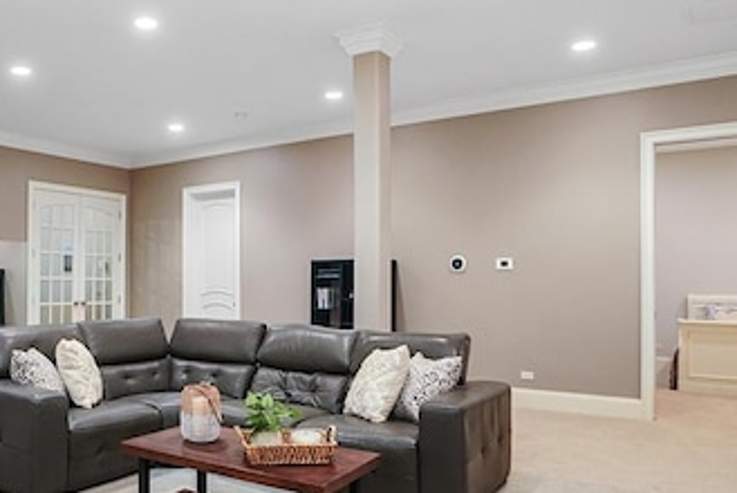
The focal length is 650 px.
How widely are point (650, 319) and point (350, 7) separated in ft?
11.7

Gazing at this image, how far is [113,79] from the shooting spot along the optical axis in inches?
211

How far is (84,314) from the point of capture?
7766 mm

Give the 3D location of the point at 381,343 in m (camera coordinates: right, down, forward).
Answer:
(0.05, 0.60, 3.98)

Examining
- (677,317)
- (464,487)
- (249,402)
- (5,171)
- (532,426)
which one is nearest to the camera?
(249,402)

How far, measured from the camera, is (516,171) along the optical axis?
6426 millimetres

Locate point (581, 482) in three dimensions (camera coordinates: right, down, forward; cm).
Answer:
(120, 139, 401)

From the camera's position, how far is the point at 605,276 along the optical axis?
606 centimetres

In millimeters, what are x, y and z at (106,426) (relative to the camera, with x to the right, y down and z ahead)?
(-1477, 1018, 3371)

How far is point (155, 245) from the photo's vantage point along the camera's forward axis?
8330 mm

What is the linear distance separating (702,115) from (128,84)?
4700 mm

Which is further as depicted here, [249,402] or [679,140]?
[679,140]

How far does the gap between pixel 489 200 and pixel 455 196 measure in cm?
32

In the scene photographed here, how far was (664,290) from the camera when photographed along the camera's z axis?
9349 millimetres

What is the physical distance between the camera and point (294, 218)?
24.4 ft

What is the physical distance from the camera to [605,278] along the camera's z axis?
6.05 meters

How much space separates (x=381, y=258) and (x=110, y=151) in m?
5.11

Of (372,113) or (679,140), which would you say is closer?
(372,113)

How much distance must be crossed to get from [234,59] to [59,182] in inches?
148

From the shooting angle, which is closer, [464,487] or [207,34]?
[464,487]

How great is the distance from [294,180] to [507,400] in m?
4.29

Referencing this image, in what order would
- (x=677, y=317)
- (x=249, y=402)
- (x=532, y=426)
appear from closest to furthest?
(x=249, y=402) < (x=532, y=426) < (x=677, y=317)

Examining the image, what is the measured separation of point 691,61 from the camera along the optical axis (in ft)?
19.1
